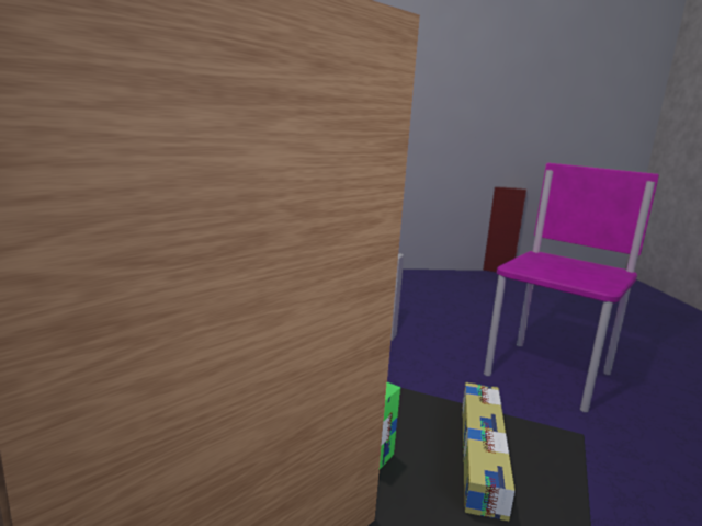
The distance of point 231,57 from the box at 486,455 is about 47.5 cm.
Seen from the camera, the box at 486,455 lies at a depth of 54.4 cm.
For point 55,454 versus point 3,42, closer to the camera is point 3,42.
